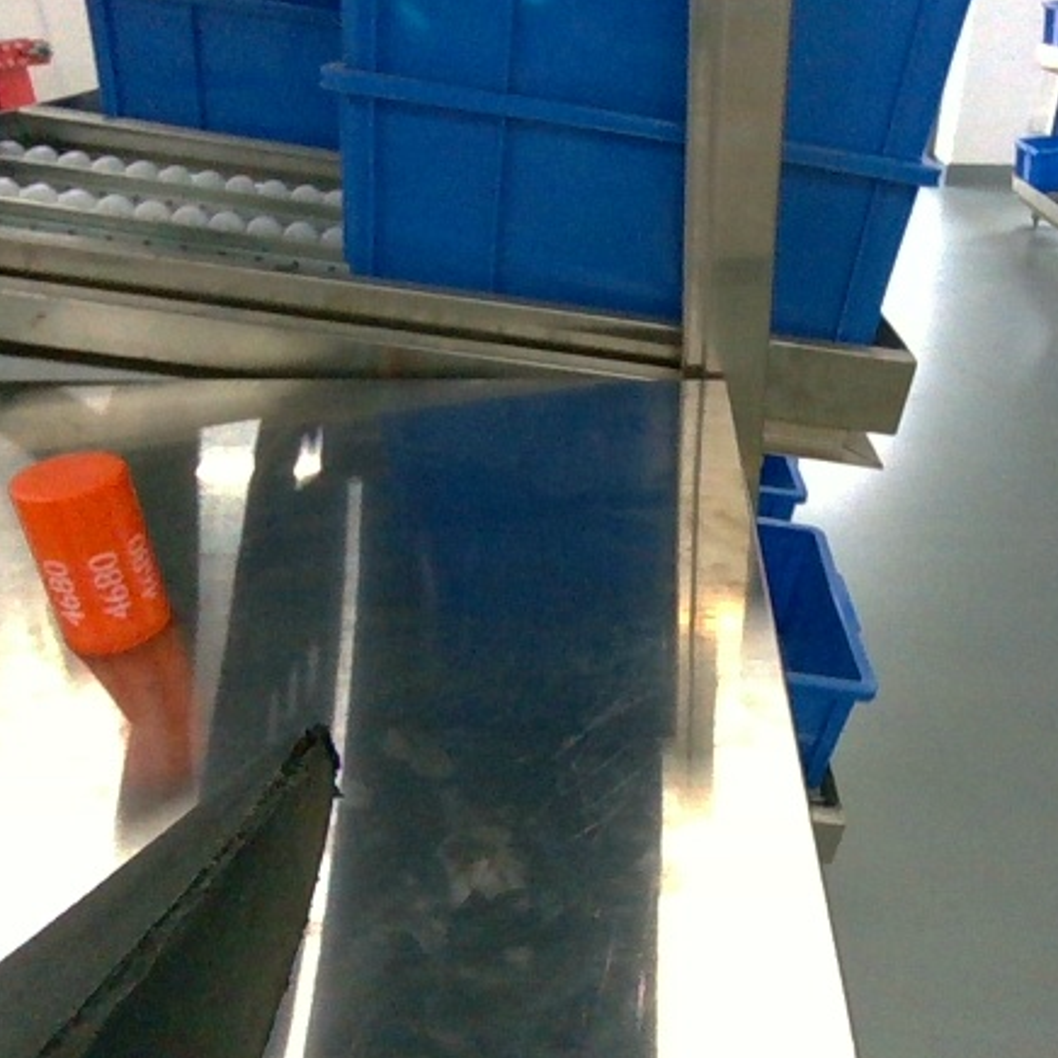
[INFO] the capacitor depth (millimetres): 424
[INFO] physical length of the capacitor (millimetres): 96
